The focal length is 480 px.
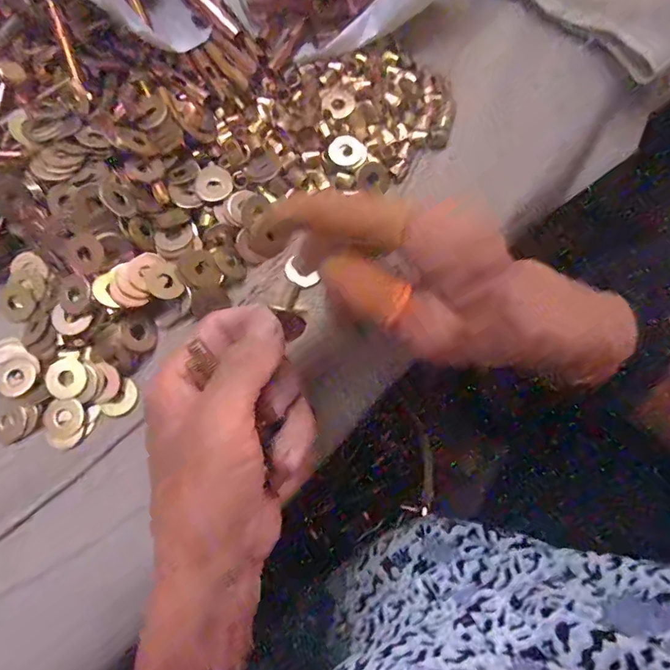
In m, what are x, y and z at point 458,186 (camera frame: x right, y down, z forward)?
(0.076, -0.093, 0.299)

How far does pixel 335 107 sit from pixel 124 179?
0.14 m

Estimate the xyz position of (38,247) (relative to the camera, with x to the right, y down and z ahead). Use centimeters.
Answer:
(-16.7, -5.0, 26.2)

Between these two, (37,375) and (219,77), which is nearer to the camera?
(37,375)

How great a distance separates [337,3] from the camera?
30.0cm

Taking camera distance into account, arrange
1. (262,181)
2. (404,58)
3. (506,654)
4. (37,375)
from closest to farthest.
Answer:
(506,654) → (37,375) → (262,181) → (404,58)

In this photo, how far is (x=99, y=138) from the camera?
0.841 ft

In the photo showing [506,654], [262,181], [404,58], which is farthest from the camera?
[404,58]

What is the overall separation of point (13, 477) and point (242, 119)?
24.0cm

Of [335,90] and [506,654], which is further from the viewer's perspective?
[335,90]

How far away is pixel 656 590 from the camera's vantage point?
0.24 metres

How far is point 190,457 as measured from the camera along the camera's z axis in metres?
0.20

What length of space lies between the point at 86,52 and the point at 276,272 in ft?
0.57

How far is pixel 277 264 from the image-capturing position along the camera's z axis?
276 millimetres

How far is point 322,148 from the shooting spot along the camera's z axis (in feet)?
0.95

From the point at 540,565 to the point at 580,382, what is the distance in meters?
0.11

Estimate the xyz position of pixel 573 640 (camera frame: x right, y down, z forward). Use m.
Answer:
(0.106, 0.136, 0.222)

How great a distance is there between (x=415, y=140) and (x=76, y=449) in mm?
262

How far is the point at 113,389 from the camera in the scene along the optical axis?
0.25 m

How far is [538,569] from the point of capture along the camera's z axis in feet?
0.94

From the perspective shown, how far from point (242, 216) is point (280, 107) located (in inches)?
3.30

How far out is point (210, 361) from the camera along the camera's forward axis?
191 mm
